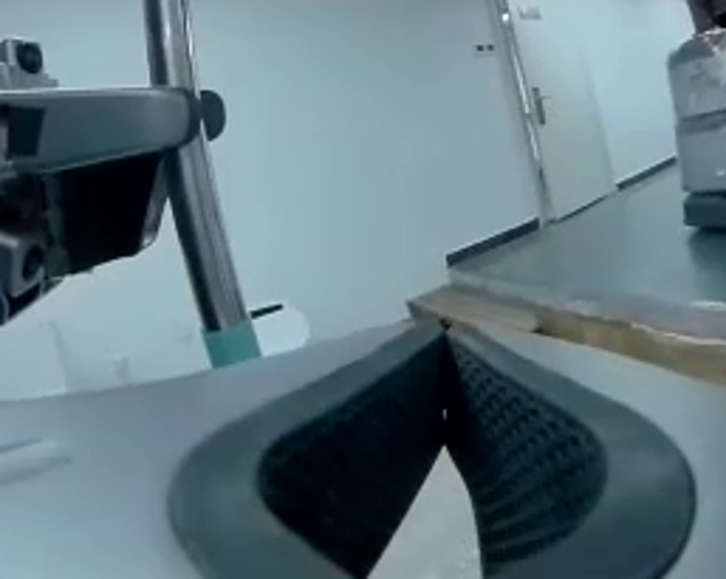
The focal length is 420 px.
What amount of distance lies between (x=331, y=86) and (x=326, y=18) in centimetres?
44.6

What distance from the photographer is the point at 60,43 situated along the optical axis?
6.032 ft

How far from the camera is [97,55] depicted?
75.55 inches

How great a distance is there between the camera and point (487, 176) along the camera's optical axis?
9.649 ft

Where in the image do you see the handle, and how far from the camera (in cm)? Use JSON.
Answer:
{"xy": [168, 24], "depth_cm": 15.7}

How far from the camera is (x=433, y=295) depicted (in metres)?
2.766

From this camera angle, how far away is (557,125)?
10.133ft

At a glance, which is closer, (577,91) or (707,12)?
(707,12)

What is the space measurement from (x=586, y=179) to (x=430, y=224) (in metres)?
1.613

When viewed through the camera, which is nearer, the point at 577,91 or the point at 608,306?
the point at 608,306

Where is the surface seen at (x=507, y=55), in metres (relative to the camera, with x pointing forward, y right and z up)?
(2.838, 1.107, 1.775)

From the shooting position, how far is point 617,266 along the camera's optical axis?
6.654 ft

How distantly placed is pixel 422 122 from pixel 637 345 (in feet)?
6.245

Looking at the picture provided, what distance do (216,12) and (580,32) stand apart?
3147 millimetres

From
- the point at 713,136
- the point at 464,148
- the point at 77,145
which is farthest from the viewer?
the point at 464,148

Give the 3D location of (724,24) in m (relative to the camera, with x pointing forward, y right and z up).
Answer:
(1.882, 2.506, 1.625)

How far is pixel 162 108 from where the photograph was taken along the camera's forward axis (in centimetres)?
15.7

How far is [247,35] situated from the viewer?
2.149 m
